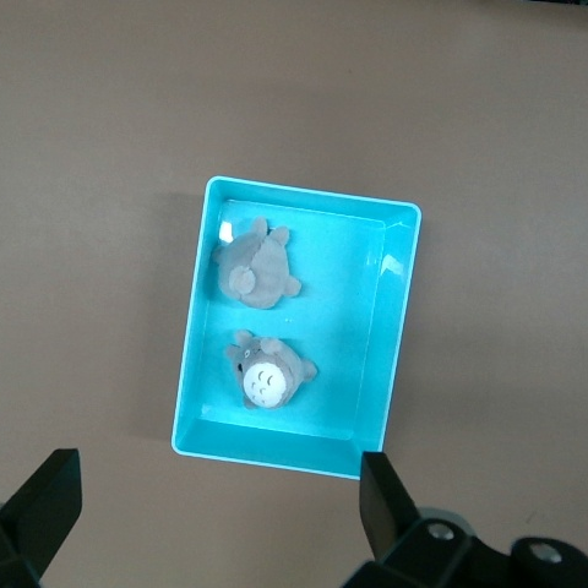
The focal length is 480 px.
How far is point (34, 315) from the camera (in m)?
0.642
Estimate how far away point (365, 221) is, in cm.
62.9
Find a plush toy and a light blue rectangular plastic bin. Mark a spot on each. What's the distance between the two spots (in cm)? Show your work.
Plush toy: pixel (268, 370), depth ≈ 56.8 cm
Light blue rectangular plastic bin: pixel (350, 248), depth ≈ 63.3 cm
Gap across the image ≈ 19.0 cm
Depth gap = 63.3 − 56.8 = 6.5 cm
Straight-line distance = √(gap across the image² + depth gap²) = √(19.0² + 6.5²) = 20.1 cm
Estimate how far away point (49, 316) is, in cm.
64.2
